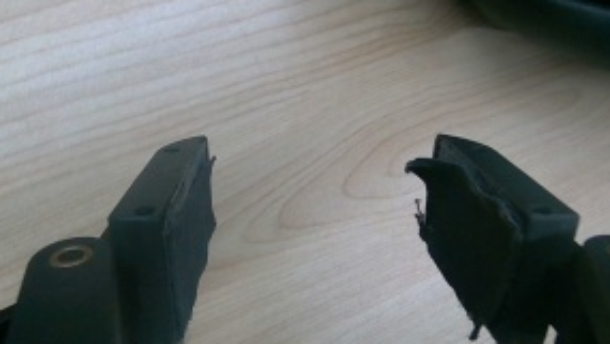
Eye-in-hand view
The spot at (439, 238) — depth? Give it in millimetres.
about 105 mm
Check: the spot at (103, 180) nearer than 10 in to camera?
yep
